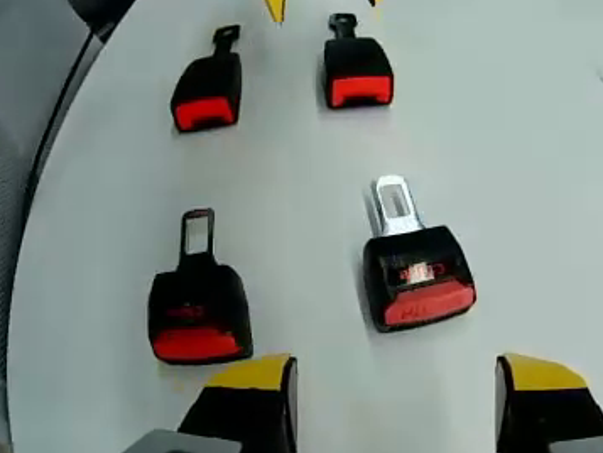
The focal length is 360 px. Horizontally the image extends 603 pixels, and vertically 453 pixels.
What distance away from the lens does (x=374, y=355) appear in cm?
17.0

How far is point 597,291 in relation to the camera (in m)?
0.166

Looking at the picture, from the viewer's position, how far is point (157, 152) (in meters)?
0.258

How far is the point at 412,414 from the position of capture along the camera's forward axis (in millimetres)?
151

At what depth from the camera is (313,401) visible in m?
0.161

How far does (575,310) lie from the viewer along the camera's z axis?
0.163m

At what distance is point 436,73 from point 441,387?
0.846ft

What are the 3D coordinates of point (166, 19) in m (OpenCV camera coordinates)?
(-0.192, -0.259, 0.388)

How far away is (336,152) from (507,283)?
0.140 metres

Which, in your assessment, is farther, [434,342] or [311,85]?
[311,85]

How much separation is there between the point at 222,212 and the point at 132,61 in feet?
0.835

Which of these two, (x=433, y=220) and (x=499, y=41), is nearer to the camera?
(x=433, y=220)

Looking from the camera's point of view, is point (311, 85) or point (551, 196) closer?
point (551, 196)

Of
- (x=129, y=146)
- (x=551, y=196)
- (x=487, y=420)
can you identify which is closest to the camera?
(x=487, y=420)

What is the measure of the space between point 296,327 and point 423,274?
2.77 inches

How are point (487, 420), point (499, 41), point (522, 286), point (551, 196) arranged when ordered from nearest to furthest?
point (487, 420) → point (522, 286) → point (551, 196) → point (499, 41)

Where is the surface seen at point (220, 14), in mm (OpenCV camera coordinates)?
(-112, -250, 373)

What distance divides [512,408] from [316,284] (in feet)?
0.430

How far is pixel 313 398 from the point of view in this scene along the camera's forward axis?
0.532 ft

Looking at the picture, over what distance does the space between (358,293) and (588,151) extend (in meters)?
0.232

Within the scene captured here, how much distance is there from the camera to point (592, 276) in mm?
171

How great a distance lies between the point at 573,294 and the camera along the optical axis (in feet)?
0.551

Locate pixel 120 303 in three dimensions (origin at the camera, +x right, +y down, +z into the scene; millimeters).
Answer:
(-113, 47, 197)
